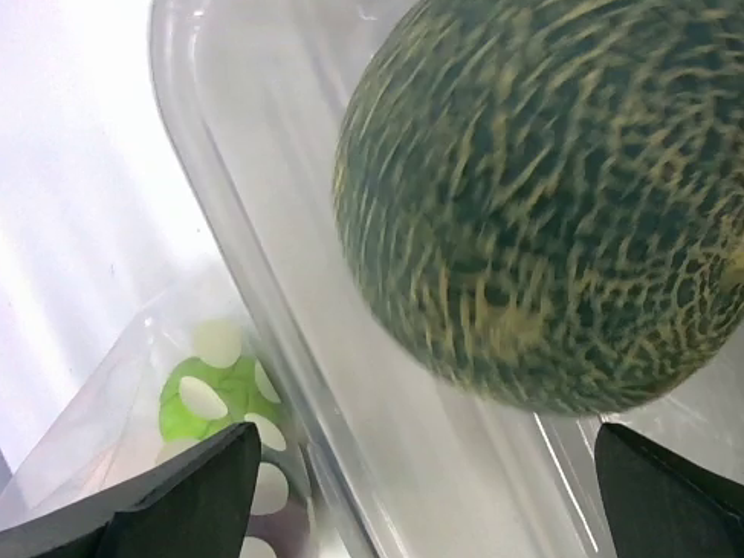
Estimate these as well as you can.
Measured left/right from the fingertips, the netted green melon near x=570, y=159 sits 2.8 centimeters to the right.
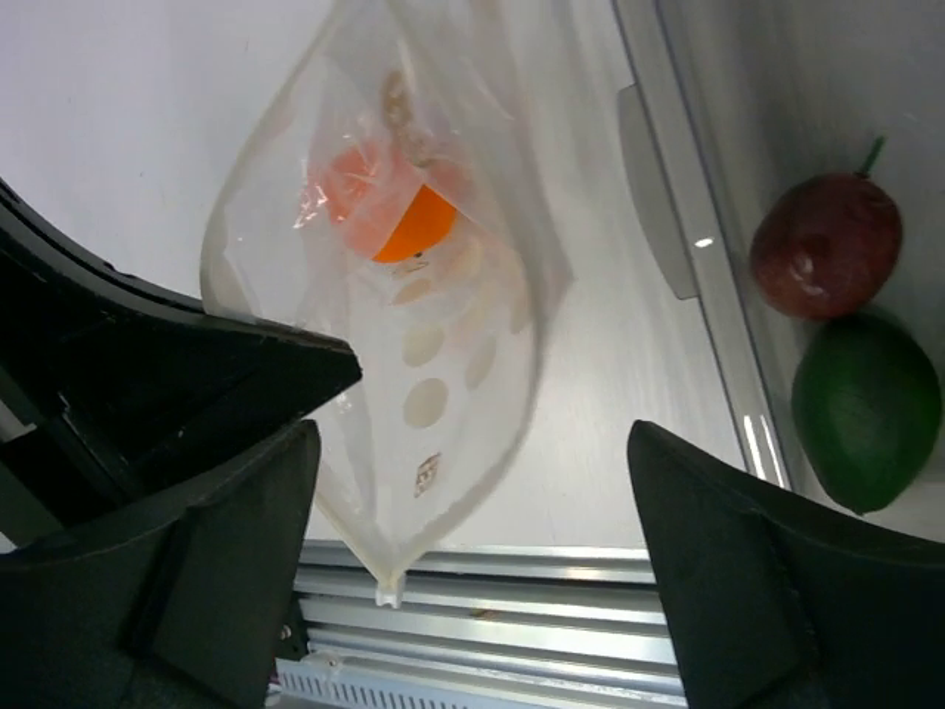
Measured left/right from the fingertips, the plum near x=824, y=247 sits 14.5 centimeters to the right.
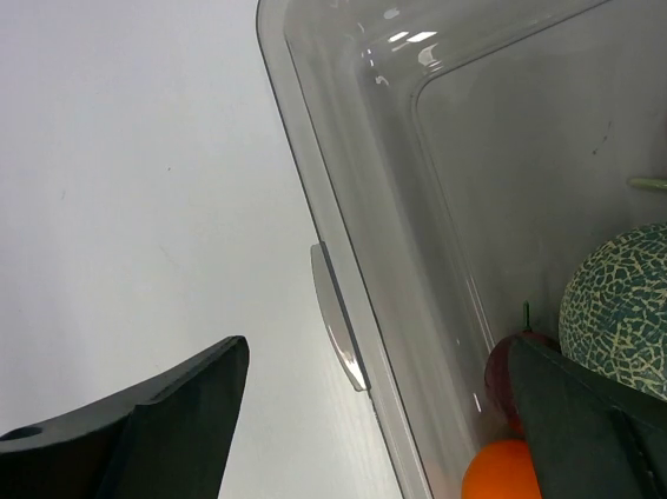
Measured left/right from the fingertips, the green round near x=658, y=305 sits 12.3 centimeters to the right.
